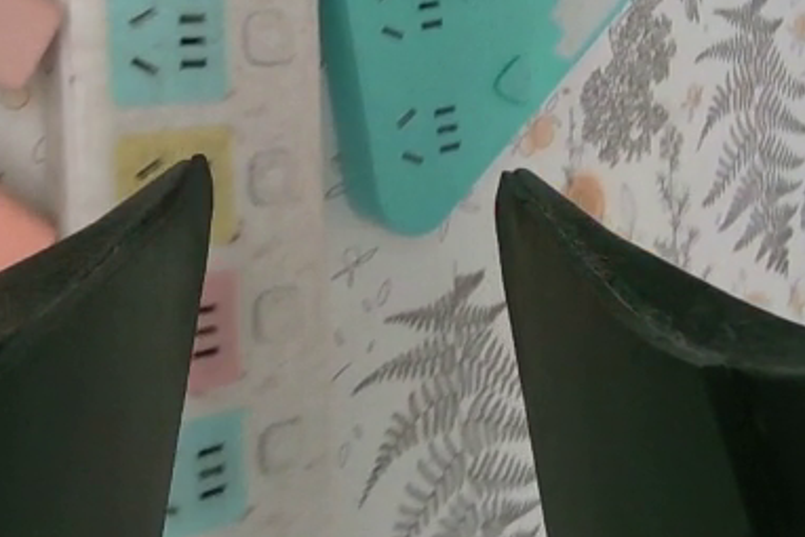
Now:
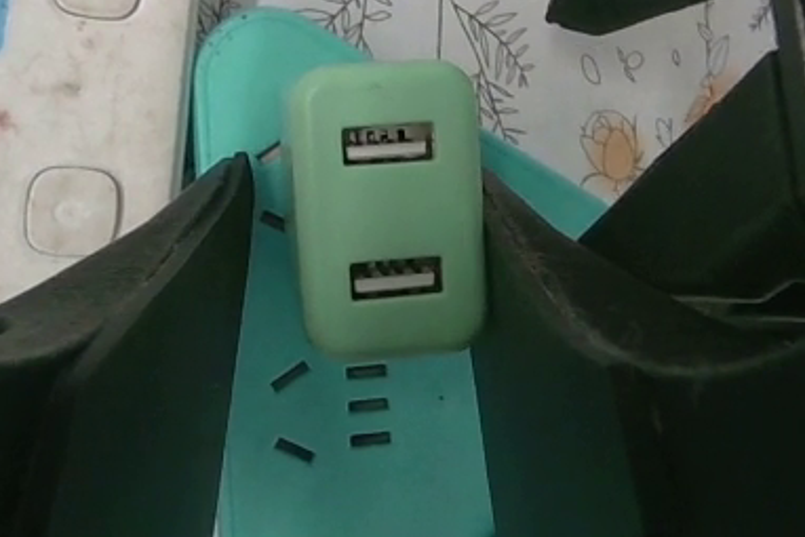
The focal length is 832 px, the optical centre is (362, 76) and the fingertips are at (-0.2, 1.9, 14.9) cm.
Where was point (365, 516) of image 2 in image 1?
[432, 68]
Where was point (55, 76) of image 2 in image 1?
out of view
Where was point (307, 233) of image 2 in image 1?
out of view
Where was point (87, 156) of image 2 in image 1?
out of view
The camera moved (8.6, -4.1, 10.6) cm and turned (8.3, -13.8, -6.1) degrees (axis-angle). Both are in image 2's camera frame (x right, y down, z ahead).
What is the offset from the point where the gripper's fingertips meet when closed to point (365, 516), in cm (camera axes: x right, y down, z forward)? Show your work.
Match in image 1: (432, 68)
Lens distortion: small
Corrected for the turn = (432, 68) rotated by (-8.3, 13.8, 6.1) degrees = (638, 211)
Parallax in y = 211 - 516 = -305 px
Pixels from centre = 211 - 76 = 135 px
Depth = (focal length * move down - pixels from centre * move ahead) / parallax = (832 * (-4.1) - 135 * 10.6) / (-305) = (-3411.2 - 1431) / (-305) = -4842.2 / (-305) = 15.9 cm
Right of the camera = (x - centre x) * depth / focal length = (365 - 362) * 15.9 / 832 = 0.1 cm
Down from the camera = (y - centre y) * depth / focal length = (516 - 76) * 15.9 / 832 = 8.4 cm
Offset = (right, down, depth) - fingertips = (0.1, 8.4, 15.9) - (-0.2, 1.9, 14.9) = (0.3, 6.5, 1.0) cm
Between the fingers? no
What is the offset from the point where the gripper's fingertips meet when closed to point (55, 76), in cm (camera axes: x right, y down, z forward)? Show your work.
Match in image 1: out of view, so can't triangulate
Depth: about 14.4 cm
Right of the camera = (x - centre x) * depth / focal length = (55 - 362) * 14.4 / 832 = -5.3 cm
Down from the camera = (y - centre y) * depth / focal length = (76 - 76) * 14.4 / 832 = 0.0 cm
Offset = (right, down, depth) - fingertips = (-5.3, 0.0, 14.4) - (-0.2, 1.9, 14.9) = (-5.1, -1.9, -0.5) cm
Between the fingers? no
